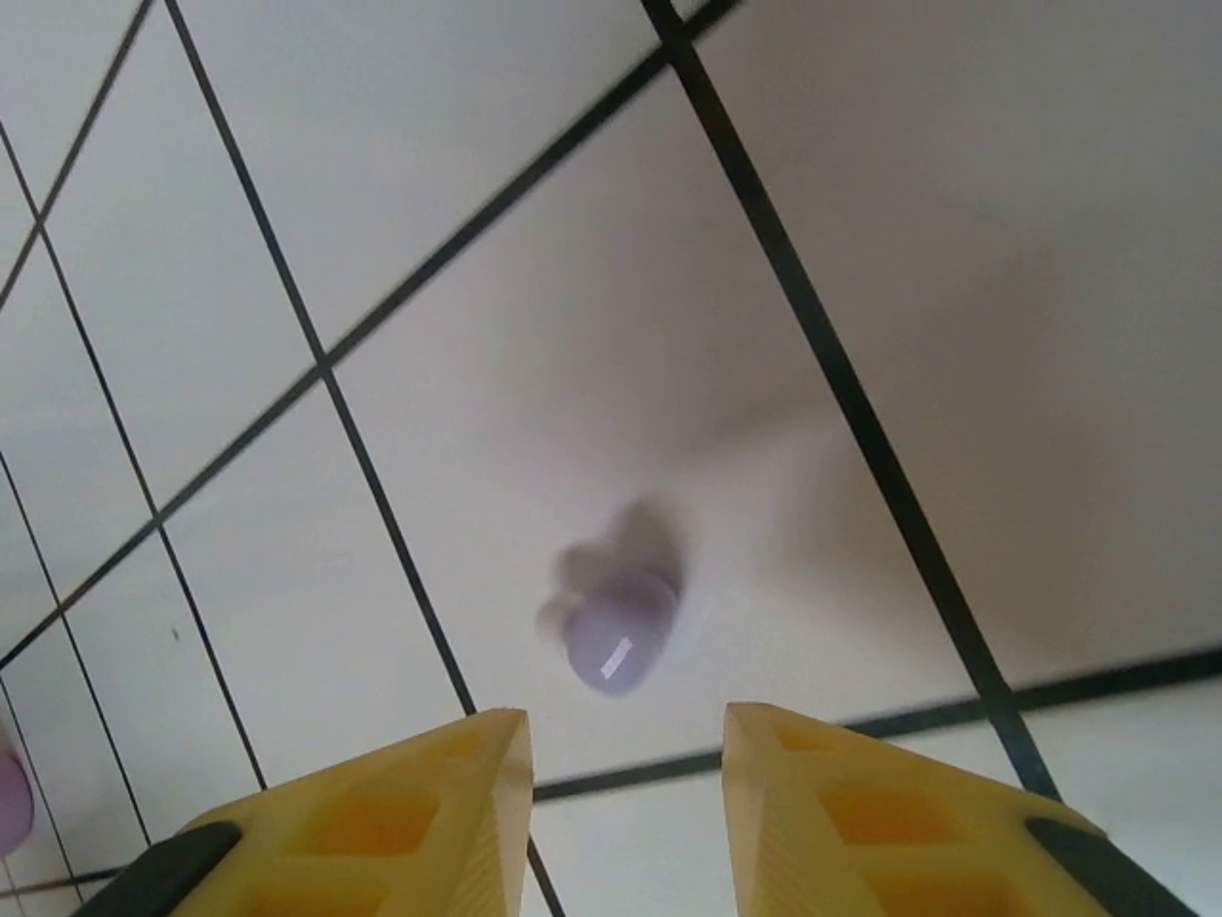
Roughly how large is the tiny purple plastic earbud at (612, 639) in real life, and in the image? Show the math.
True size ≈ 2.1 cm
Edge pixels: (578, 673), (669, 583)
Apparent size = √((669 - 578)² + (673 - 583)²) = 128 px
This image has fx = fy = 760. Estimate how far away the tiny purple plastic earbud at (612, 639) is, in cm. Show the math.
Distance = focal length × true size / apparent size = 760 × 2.1 / 128 = 12.5 cm
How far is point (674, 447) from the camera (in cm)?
11.8
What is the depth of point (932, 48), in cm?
8.8
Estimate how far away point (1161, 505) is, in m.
0.084
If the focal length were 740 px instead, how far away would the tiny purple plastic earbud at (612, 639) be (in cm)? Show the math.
Distance = focal length × true size / apparent size = 740 × 2.1 / 128 = 12.1 cm
